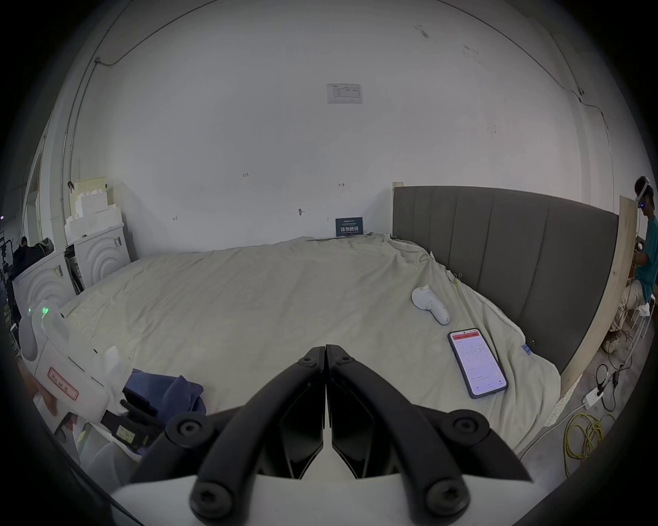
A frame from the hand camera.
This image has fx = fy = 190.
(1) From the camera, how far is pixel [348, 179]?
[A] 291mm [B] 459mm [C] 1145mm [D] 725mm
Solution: [C] 1145mm
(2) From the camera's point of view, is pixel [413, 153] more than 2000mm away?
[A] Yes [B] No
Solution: [B] No
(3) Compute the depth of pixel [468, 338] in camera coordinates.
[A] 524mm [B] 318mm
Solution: [B] 318mm
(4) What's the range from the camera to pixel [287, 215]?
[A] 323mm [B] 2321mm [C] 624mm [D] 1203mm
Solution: [D] 1203mm
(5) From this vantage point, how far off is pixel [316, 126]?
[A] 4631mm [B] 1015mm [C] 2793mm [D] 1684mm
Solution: [B] 1015mm
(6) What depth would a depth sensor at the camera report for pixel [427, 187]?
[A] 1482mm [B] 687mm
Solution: [B] 687mm
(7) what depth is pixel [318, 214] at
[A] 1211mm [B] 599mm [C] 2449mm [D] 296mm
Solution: [A] 1211mm
